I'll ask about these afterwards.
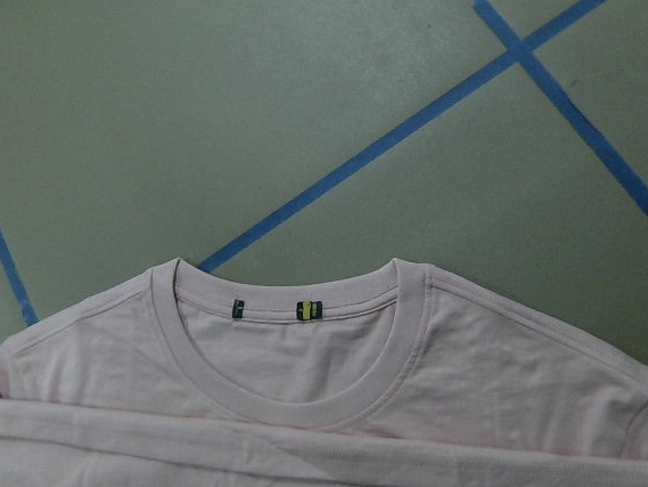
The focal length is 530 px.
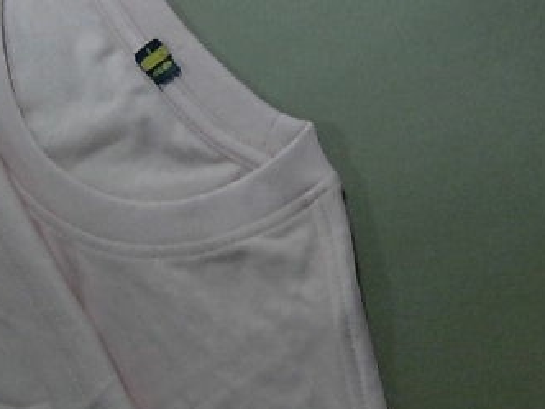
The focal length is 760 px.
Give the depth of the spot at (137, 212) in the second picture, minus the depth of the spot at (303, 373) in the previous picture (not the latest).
-59 mm
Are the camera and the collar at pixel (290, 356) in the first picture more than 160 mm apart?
yes
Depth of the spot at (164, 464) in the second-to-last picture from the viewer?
344 mm
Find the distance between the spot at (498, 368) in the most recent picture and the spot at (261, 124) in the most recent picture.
109 mm
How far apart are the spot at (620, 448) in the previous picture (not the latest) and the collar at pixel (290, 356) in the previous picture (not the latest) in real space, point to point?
191 mm
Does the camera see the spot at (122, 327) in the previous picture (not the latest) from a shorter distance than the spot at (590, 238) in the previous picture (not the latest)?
no
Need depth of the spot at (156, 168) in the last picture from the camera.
273 mm
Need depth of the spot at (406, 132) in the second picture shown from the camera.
256 mm
